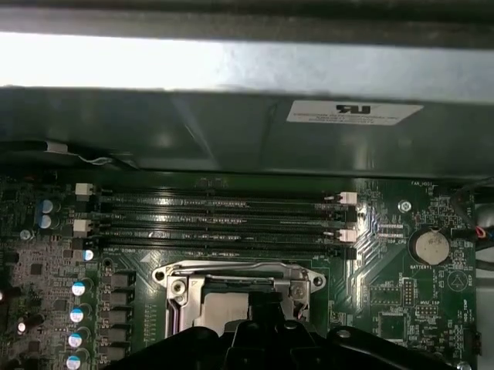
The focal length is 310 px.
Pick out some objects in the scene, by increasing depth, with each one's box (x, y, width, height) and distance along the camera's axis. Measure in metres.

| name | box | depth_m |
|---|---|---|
| black cable | [0, 140, 137, 31] | 0.160 |
| black RAM slot | [101, 238, 256, 22] | 0.167 |
| silver capacitor | [68, 327, 22, 21] | 0.171 |
| silver capacitor | [69, 304, 23, 20] | 0.172 |
| silver capacitor | [71, 278, 22, 19] | 0.173 |
| black cable | [450, 177, 44, 51] | 0.176 |
| green motherboard | [0, 171, 476, 199] | 0.179 |
| black RAM slot | [110, 188, 226, 13] | 0.183 |
| black cable | [475, 260, 19, 11] | 0.194 |
| black cable | [475, 240, 19, 11] | 0.194 |

